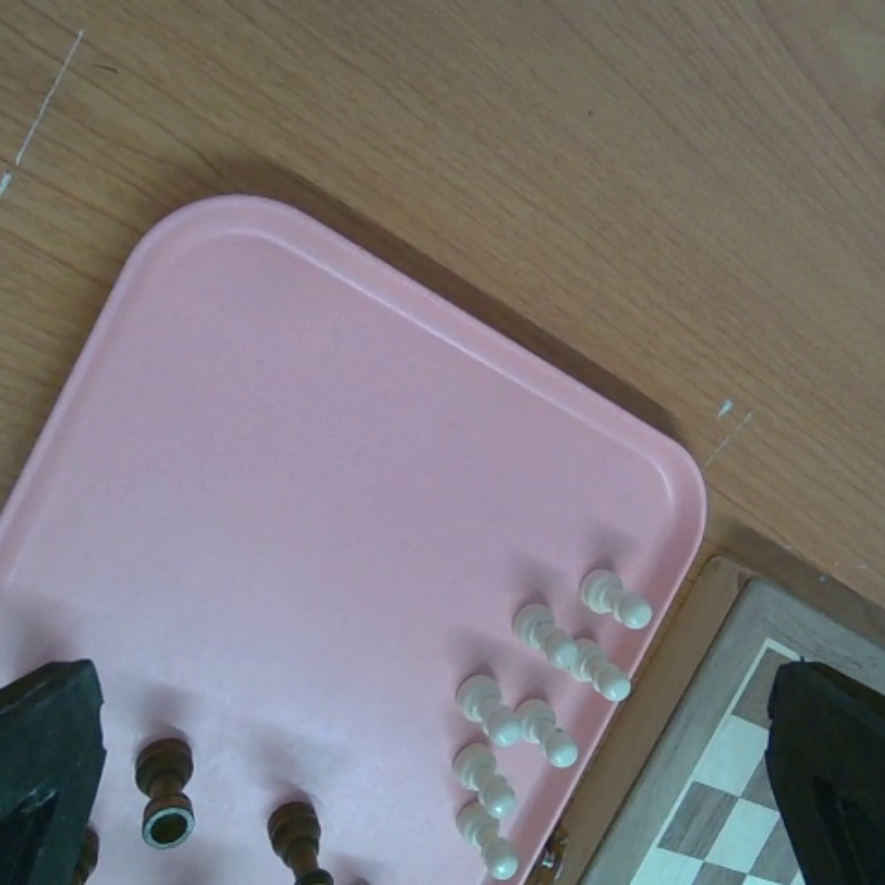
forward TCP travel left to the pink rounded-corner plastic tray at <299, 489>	13 cm
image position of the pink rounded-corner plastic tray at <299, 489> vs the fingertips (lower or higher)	higher
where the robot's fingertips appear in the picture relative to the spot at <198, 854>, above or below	above
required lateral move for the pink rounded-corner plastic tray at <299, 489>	left
